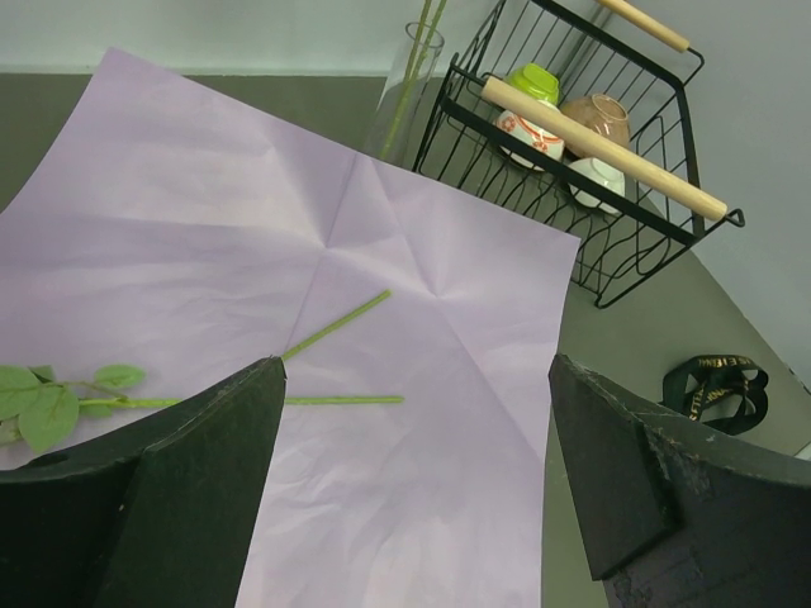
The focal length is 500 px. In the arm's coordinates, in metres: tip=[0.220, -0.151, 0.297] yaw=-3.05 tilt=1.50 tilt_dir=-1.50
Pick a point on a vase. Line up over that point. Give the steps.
Vase: pixel (418, 51)
Where the gripper would land: (291, 541)
Error right in the image: about 0.026 m
Error up in the image: about 0.342 m
Image right, in the arm's axes = (cos(yaw), sin(yaw)) = (cos(-3.05), sin(-3.05)) = (-0.996, -0.091)
Image up, in the arm's axes = (-sin(yaw), cos(yaw)) = (0.091, -0.996)
Move = error right * image right + error up * image up = 0.026 * (-0.996, -0.091) + 0.342 * (0.091, -0.996) = (0.005, -0.343) m
Goal = tip + move = (0.220, -0.151) + (0.005, -0.343) = (0.225, -0.494) m
Distance to move = sqrt(0.005^2 + (-0.343)^2) = 0.343 m
Lined up already (within 0.02 m)? 0.343 >= 0.02, so no
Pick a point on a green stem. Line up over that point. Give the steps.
Green stem: pixel (373, 303)
Where the gripper would land: (291, 541)
Error right in the image: about 0.049 m
Error up in the image: about 0.226 m
Image right, in the arm's axes = (cos(yaw), sin(yaw)) = (cos(-3.05), sin(-3.05)) = (-0.996, -0.091)
Image up, in the arm's axes = (-sin(yaw), cos(yaw)) = (0.091, -0.996)
Move = error right * image right + error up * image up = 0.049 * (-0.996, -0.091) + 0.226 * (0.091, -0.996) = (-0.028, -0.230) m
Goal = tip + move = (0.220, -0.151) + (-0.028, -0.230) = (0.192, -0.381) m
Distance to move = sqrt((-0.028)^2 + (-0.230)^2) = 0.232 m
Lined up already (within 0.02 m)? 0.232 >= 0.02, so no
